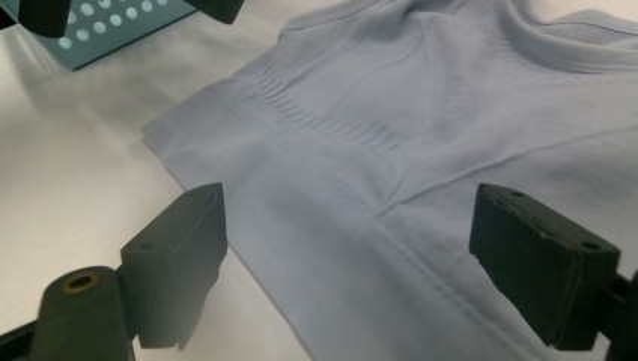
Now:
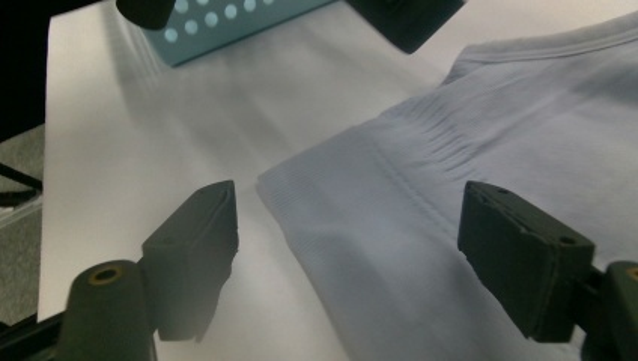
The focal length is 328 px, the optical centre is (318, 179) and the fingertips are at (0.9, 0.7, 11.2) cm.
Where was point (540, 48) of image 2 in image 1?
[329, 14]
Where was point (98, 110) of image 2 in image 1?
[7, 111]
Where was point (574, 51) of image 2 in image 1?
[348, 13]
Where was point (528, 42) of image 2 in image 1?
[321, 11]
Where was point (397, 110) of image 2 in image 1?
[243, 69]
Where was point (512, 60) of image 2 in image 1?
[313, 25]
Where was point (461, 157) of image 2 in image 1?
[279, 89]
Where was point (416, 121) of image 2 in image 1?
[252, 73]
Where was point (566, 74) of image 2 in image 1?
[346, 28]
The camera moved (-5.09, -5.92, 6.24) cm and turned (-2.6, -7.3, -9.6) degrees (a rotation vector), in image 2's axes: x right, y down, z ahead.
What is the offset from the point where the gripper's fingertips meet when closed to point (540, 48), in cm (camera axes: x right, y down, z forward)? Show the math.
Same point in image 1: (329, 14)
Lens distortion: small
Corrected for the turn = (329, 14) rotated by (2.6, 7.3, 9.6) degrees = (402, 0)
Parallax in x = 402 - 540 = -138 px
Pixels from centre = 402 - 318 = 84 px
Depth = (focal length · move right - pixels from centre · move ahead) / parallax = (328 · (-5.09) - 84 · 6.24) / (-138) = (-1669.52 - 524.16) / (-138) = -2193.68 / (-138) = 15.9 cm
Right of the camera = (x - centre x) · depth / focal length = (540 - 318) · 15.9 / 328 = 10.8 cm
Down from the camera = (y - centre y) · depth / focal length = (48 - 179) · 15.9 / 328 = -6.4 cm
From the fingertips = (right, down, depth) - fingertips = (10.8, -6.4, 15.9) - (0.9, 0.7, 11.2) = (9.9, -7.1, 4.7) cm
Between the fingers? no
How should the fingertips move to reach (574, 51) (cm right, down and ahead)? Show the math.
Same point in image 1: (348, 13)
Lens distortion: small
Corrected for the turn = (348, 13) rotated by (2.6, 7.3, 9.6) degrees = (422, 1)
Parallax in x = 422 - 574 = -152 px
Pixels from centre = 422 - 318 = 104 px
Depth = (focal length · move right - pixels from centre · move ahead) / parallax = (328 · (-5.09) - 104 · 6.24) / (-152) = (-1669.52 - 648.96) / (-152) = -2318.48 / (-152) = 15.3 cm
Right of the camera ≈ 12.1 cm
Down from the camera ≈ -6.0 cm
From the fingertips = (right, down, depth) - fingertips = (12.1, -6.0, 15.3) - (0.9, 0.7, 11.2) = (11.2, -6.7, 4.1) cm
Between the fingers? no
